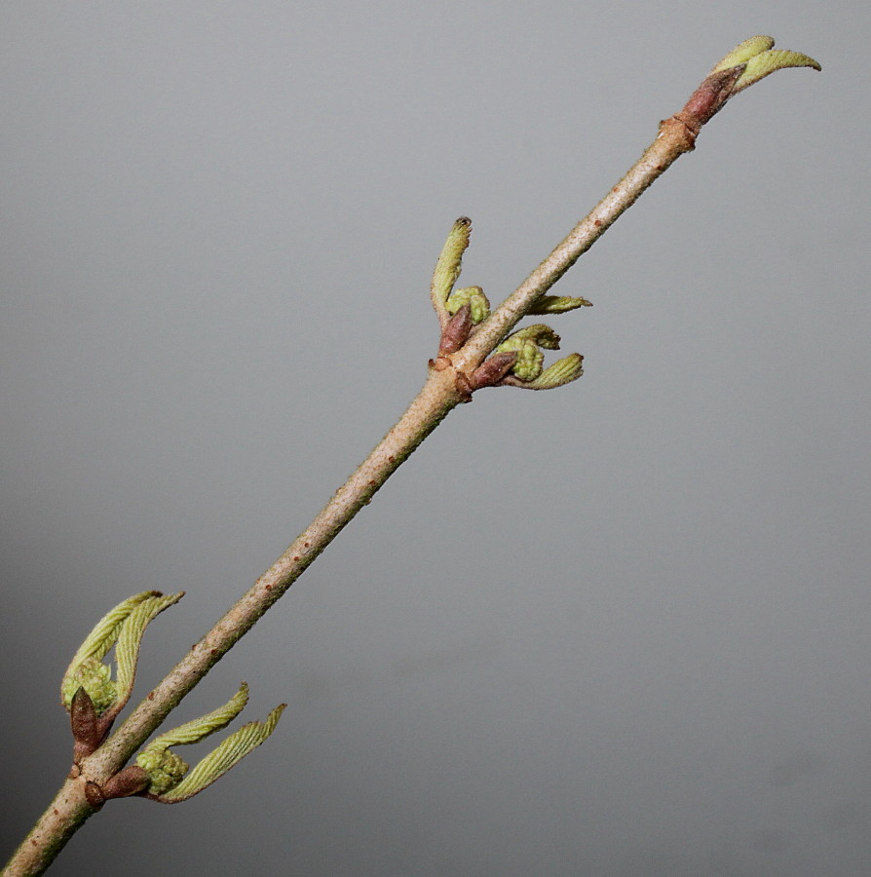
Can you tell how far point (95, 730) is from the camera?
About 14.8 cm from the camera.

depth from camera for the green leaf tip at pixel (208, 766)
14.7 cm, roughly.

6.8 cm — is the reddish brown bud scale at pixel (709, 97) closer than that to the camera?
No.

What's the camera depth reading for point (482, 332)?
The depth is 14.7 cm.

